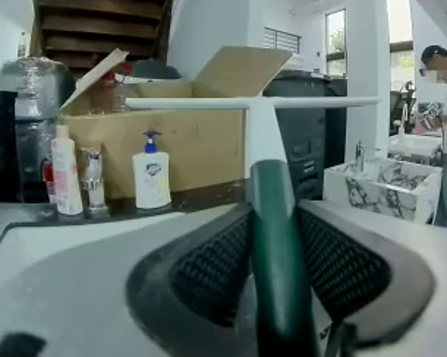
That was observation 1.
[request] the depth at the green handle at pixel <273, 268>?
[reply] Roughly 10.5 centimeters
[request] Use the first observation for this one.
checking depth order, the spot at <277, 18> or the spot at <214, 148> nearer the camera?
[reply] The spot at <214, 148>
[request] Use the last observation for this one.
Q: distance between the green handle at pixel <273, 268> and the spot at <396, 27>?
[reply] Roughly 618.3 centimeters
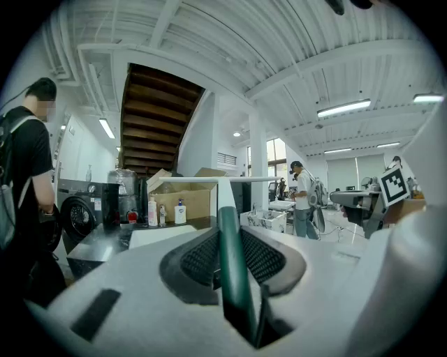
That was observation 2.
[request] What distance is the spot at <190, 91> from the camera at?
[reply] Roughly 138.5 centimeters
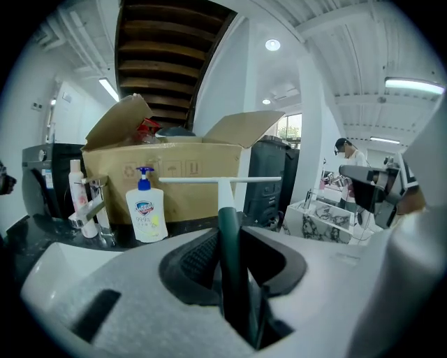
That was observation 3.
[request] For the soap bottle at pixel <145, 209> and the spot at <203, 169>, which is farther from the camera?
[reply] The spot at <203, 169>
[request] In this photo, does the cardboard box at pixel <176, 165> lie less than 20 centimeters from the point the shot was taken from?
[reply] No
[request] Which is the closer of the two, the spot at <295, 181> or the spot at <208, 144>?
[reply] The spot at <208, 144>
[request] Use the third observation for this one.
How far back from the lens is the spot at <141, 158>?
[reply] Roughly 22.6 centimeters
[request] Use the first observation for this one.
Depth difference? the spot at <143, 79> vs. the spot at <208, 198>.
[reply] Roughly 62.5 centimeters
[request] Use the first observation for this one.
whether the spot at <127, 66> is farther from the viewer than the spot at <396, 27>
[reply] No
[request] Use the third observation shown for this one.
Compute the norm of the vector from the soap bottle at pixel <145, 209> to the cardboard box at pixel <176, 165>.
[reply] Roughly 13.6 centimeters
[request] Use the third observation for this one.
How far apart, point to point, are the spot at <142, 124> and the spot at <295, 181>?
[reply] Roughly 149.3 centimeters
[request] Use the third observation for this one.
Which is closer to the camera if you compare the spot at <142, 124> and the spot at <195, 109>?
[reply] The spot at <142, 124>
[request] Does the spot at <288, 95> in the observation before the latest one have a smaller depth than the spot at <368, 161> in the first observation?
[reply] No
